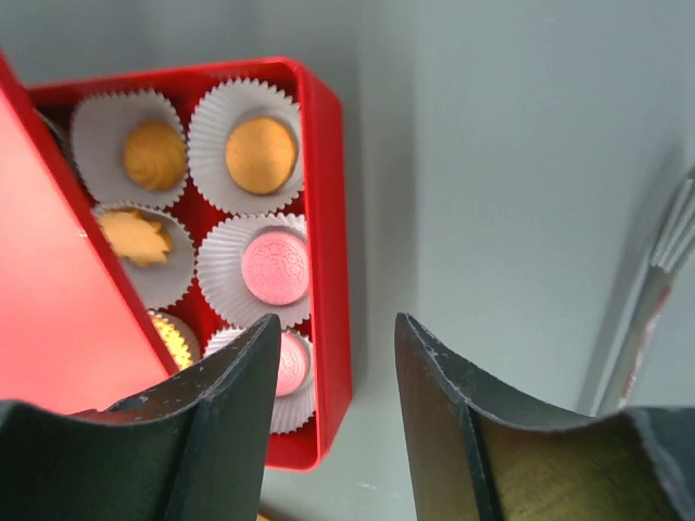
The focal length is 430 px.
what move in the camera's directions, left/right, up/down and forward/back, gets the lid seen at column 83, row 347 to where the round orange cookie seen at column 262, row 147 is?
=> 0.055 m right, 0.098 m up and 0.075 m forward
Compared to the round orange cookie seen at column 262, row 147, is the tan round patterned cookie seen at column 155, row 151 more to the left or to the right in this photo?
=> left
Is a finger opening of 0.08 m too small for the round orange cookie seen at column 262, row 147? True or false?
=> false
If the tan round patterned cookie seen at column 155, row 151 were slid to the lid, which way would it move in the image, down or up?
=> down
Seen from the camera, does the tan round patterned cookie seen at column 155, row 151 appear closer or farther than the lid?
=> farther
